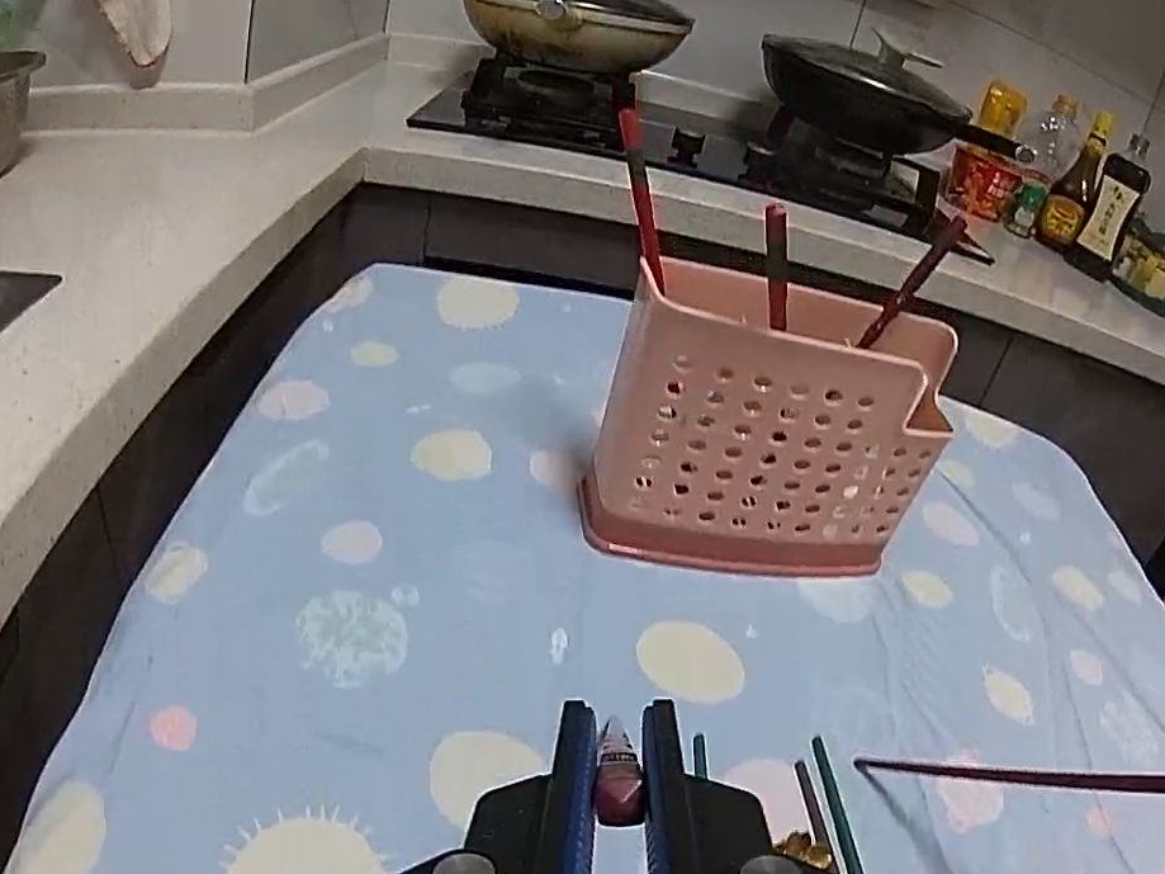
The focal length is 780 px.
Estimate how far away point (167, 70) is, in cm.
63.8
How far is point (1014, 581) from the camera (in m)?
0.490
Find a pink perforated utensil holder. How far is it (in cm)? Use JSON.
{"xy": [746, 448], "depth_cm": 38.0}
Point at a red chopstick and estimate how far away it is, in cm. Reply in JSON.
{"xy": [648, 231], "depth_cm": 36.1}
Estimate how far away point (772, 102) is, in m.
1.210
